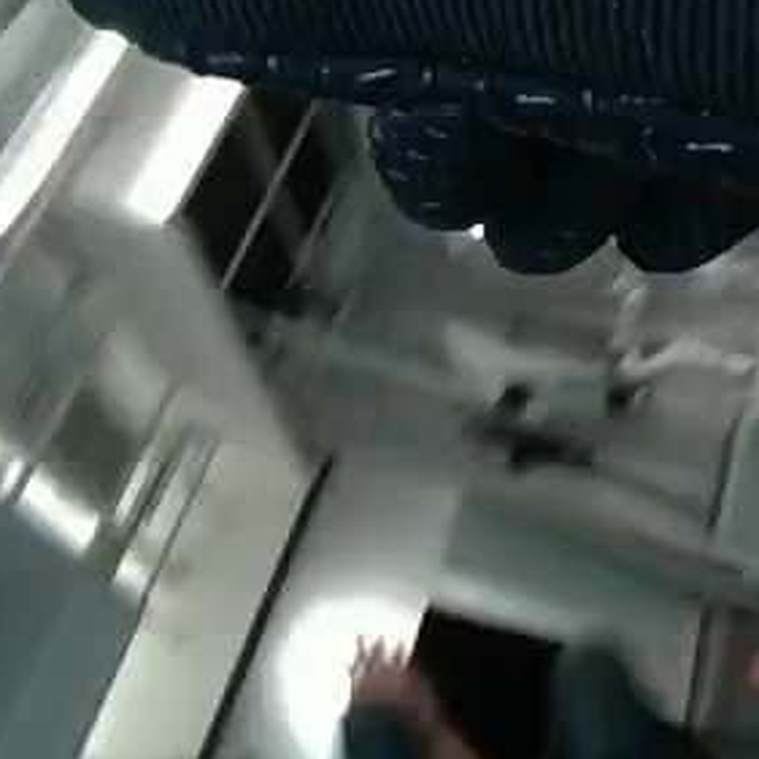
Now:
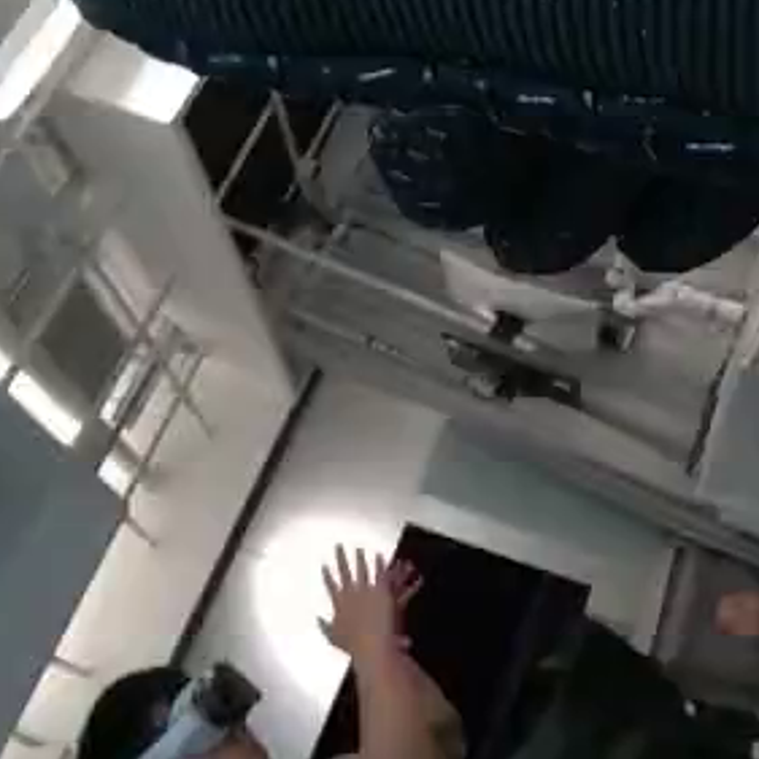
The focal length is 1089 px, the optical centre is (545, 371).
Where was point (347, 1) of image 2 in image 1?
on the gripper
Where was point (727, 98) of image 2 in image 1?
on the gripper
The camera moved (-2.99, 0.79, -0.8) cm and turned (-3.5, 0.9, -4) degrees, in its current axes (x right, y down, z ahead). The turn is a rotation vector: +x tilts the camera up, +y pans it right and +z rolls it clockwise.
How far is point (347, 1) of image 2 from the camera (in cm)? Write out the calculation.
Match in image 1: it moves with the camera, so can't triangulate
Depth ≈ 8.1 cm
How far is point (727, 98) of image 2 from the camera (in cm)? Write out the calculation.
Match in image 1: it moves with the camera, so can't triangulate
Depth ≈ 7.6 cm
